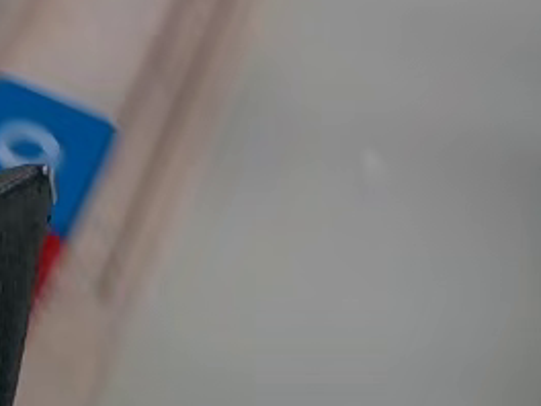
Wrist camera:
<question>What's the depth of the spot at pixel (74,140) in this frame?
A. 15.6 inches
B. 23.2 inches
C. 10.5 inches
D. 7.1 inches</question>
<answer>D</answer>
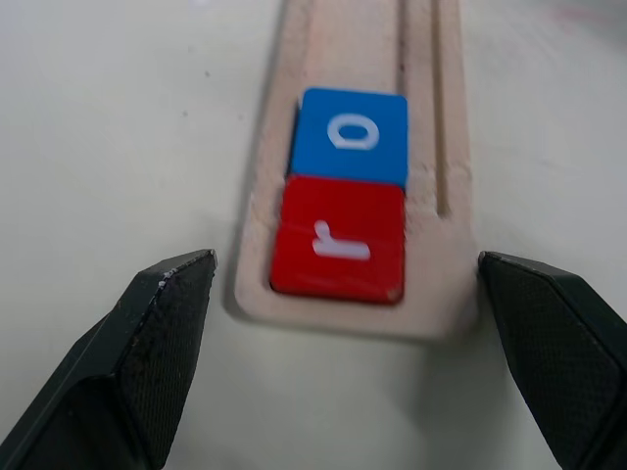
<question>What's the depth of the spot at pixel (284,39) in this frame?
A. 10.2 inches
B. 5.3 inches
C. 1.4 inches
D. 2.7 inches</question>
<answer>B</answer>
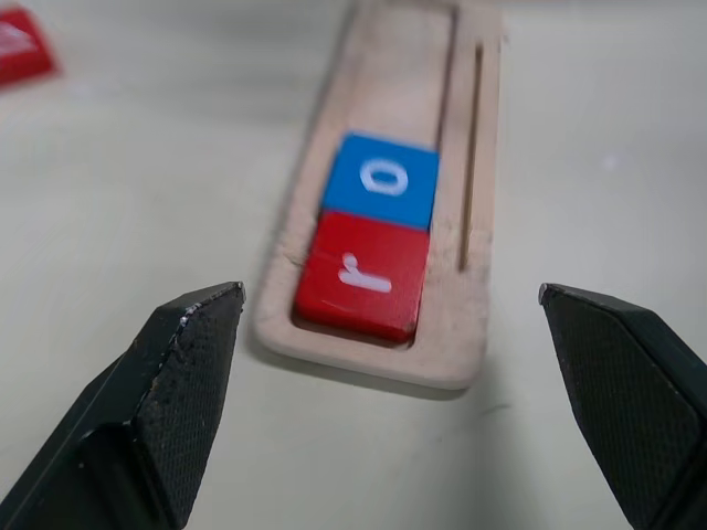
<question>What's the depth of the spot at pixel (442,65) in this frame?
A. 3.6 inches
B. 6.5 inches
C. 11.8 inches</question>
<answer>B</answer>
